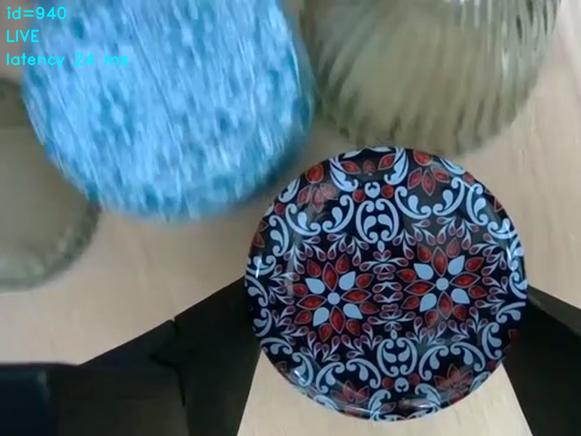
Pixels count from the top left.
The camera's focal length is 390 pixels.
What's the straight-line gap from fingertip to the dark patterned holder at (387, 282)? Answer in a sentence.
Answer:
The gap between the jaw tips and the dark patterned holder at (387, 282) is about 2.6 cm.
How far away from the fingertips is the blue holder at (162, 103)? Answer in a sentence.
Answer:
The distance from the fingertips to the blue holder at (162, 103) is 7.1 cm.
